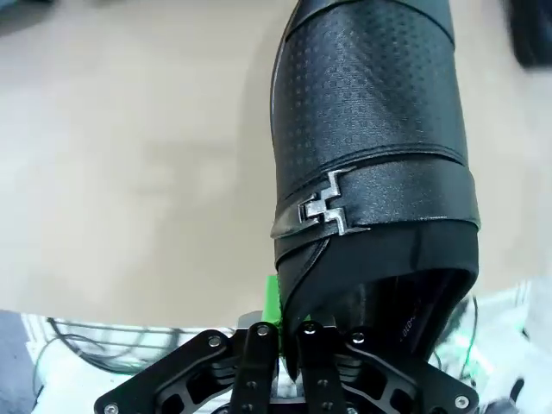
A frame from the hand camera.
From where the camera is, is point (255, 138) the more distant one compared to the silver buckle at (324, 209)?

Yes

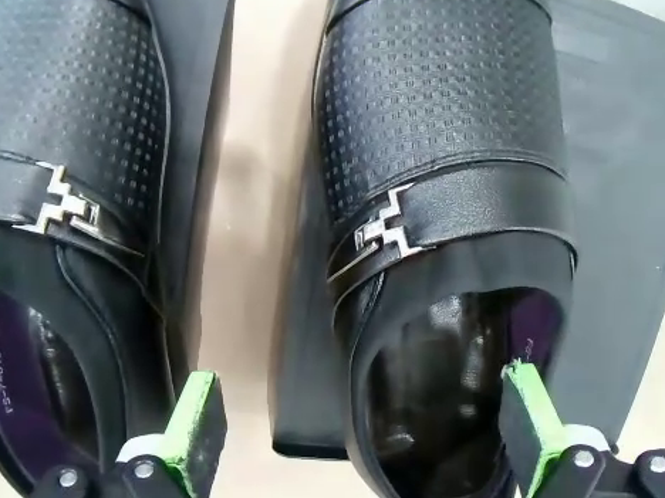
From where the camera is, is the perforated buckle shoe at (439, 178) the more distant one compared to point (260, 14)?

No

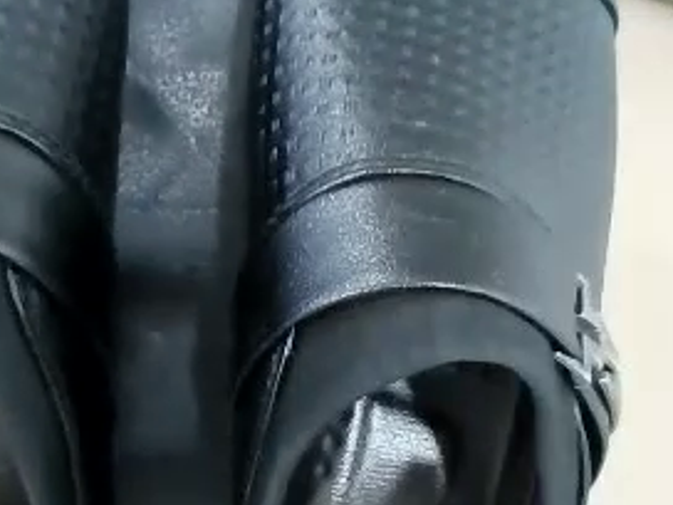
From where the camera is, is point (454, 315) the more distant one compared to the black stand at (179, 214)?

No

